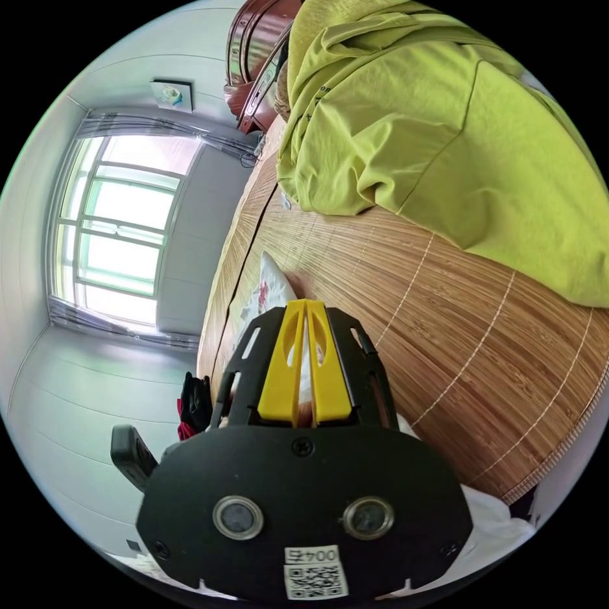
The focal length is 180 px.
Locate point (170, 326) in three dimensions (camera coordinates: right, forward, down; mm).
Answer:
(-2293, 2596, 356)

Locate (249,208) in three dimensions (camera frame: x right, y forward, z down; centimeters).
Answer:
(-36.3, 107.5, -63.2)

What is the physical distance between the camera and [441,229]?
0.411 ft

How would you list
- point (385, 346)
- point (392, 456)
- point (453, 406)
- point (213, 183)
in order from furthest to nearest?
point (213, 183), point (385, 346), point (453, 406), point (392, 456)

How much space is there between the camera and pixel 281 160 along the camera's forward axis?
1.299 feet

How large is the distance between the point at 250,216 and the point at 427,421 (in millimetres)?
1107

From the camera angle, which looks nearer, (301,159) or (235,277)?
(301,159)

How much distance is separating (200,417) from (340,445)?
4.160 feet

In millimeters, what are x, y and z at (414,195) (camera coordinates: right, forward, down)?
(91, 119, -91)

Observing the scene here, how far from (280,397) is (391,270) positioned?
19.3cm

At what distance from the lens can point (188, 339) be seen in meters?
2.82

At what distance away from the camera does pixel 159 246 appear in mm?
2045

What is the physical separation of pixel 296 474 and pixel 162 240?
9.833 ft

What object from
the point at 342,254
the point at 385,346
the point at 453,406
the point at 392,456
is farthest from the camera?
the point at 342,254

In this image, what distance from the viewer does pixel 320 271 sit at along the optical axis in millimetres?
323

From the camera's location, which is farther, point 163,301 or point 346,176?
point 163,301

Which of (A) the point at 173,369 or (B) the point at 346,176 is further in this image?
(A) the point at 173,369

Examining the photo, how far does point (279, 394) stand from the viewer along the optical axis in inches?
2.55

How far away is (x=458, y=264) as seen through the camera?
133 mm

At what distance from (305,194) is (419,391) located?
0.37m

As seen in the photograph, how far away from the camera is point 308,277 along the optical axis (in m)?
0.35

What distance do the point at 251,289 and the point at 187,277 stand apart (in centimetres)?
238.5

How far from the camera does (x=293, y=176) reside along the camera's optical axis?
1.297 ft
